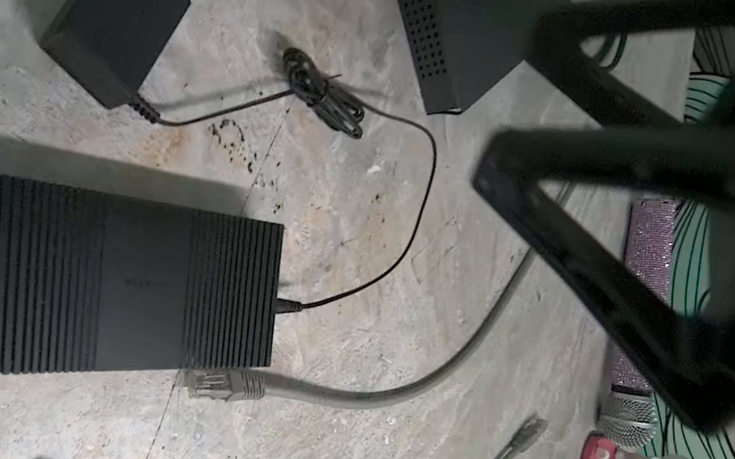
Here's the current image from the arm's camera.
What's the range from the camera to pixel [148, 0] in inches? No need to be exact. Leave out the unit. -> 8
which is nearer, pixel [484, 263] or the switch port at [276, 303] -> switch port at [276, 303]
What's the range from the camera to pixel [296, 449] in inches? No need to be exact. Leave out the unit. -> 12
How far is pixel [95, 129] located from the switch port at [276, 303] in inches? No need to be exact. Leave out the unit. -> 4
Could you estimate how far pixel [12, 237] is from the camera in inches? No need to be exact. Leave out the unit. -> 7
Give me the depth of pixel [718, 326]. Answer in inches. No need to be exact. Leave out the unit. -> 5
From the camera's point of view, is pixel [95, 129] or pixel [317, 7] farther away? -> pixel [317, 7]
